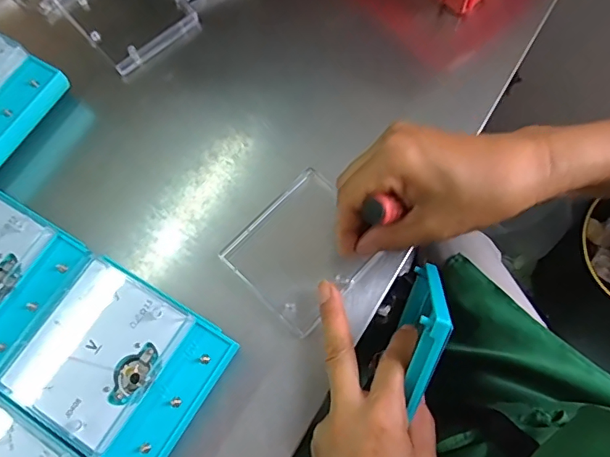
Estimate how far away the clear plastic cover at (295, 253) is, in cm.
35.4
